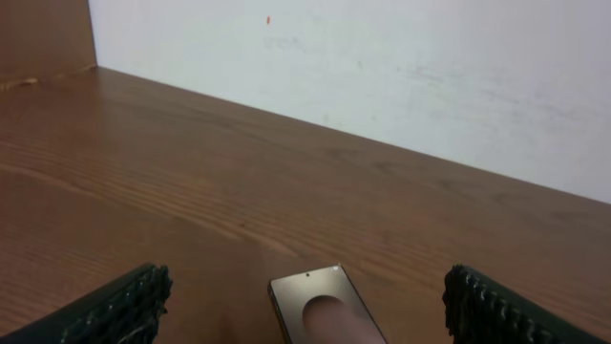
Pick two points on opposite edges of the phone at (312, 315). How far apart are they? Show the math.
True size ~ 7.6 cm
Endpoints: (279, 323), (363, 303)
Apparent size = sqrt((363 - 279)**2 + (323 - 303)**2) = 86 px
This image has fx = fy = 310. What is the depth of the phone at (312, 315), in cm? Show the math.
Depth = focal length * true size / apparent size = 310 * 7.6 / 86 = 27.4 cm
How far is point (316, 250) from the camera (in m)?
0.333
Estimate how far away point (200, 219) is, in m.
0.335
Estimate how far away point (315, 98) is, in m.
0.595
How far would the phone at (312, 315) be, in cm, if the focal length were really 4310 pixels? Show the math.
Depth = focal length * true size / apparent size = 4310 * 7.6 / 86 = 380.9 cm
